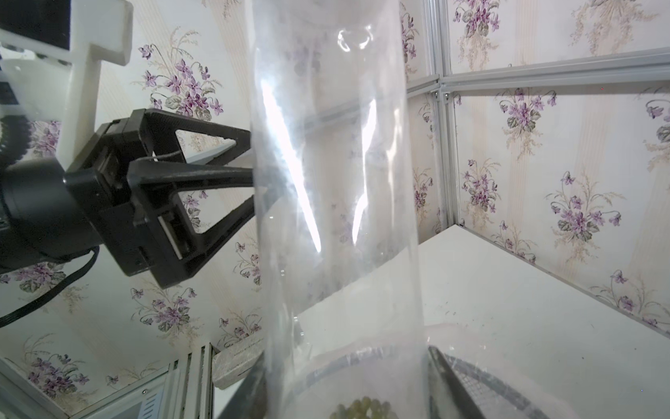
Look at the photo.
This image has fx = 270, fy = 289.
please estimate depth for point (x=541, y=260) Answer: Close to 58.9 centimetres.
the depth at point (x=40, y=185)? Answer: Roughly 15.9 centimetres from the viewpoint.
Estimate depth: point (x=186, y=92). Answer: It's 49.9 centimetres away.
camera to point (x=499, y=387) distance pls Answer: It's roughly 16.7 centimetres from the lens.
Depth reading at point (x=662, y=17)? Answer: 32.0 centimetres from the camera.
Between point (x=456, y=406) and point (x=581, y=291), what's closest to the camera? Answer: Point (x=456, y=406) is the nearer one.
What's the as-the-crow-flies distance from point (x=581, y=291) to point (x=541, y=260)? Answer: Approximately 9.0 centimetres.
